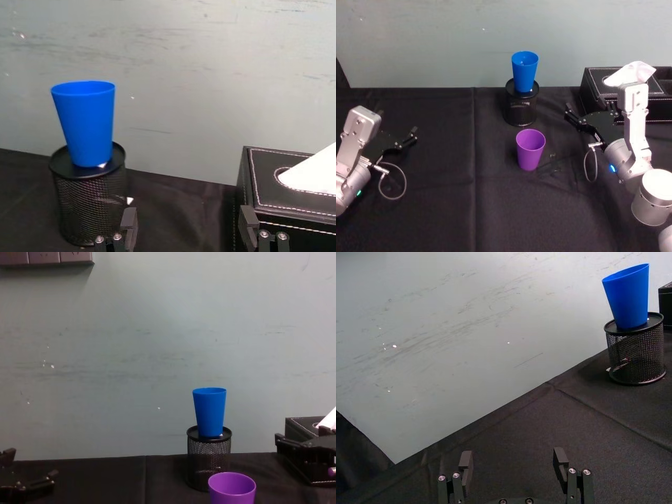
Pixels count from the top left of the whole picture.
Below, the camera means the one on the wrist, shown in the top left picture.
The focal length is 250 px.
The length of the blue cup at column 85, row 122 is about 9 cm.
The real-world width of the blue cup at column 85, row 122 is close to 5 cm.
The camera sees the blue cup at column 85, row 122 at a depth of 24 cm.
Along the camera's viewing axis, the black tissue box at column 310, row 197 is 24 cm out.
